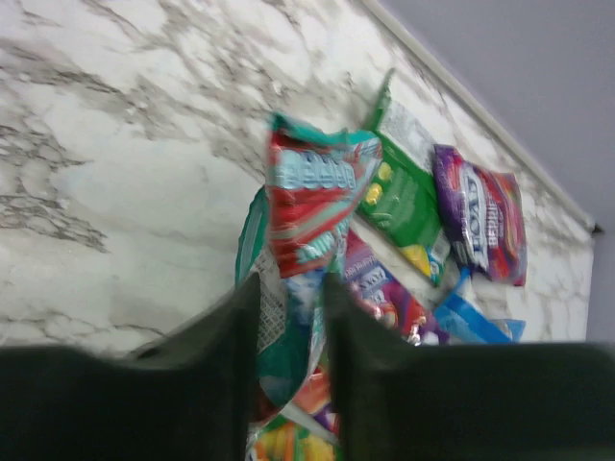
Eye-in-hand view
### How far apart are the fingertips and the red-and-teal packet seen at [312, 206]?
approximately 39 mm

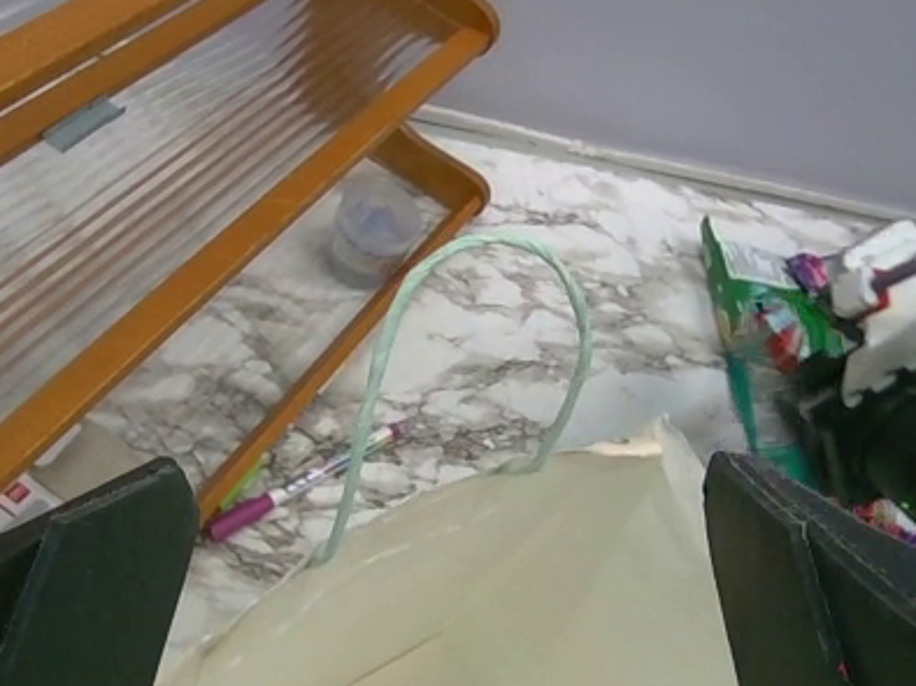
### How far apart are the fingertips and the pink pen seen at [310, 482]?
approximately 435 mm

